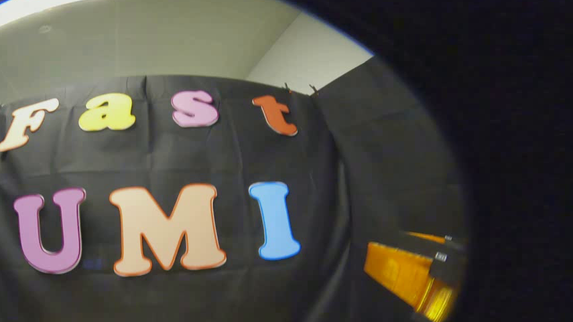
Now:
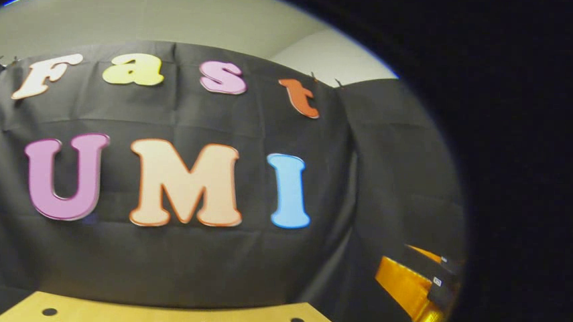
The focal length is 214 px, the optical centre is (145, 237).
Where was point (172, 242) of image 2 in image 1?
[159, 288]
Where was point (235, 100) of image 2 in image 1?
[209, 132]
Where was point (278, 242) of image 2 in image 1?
[269, 274]
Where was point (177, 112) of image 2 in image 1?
[151, 155]
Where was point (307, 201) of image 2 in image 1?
[295, 227]
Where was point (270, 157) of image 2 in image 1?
[251, 188]
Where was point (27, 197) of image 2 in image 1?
[19, 251]
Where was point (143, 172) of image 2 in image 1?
[123, 223]
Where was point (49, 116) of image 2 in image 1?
[32, 170]
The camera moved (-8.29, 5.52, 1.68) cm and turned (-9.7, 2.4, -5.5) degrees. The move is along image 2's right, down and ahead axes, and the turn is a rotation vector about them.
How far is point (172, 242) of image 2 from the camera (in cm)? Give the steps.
In image 1: (159, 288)
Lens distortion: too large to triangulate
Estimated depth ~ 66.6 cm
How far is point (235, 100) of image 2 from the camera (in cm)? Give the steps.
In image 1: (209, 132)
Lens distortion: too large to triangulate
Estimated depth ~ 60.4 cm
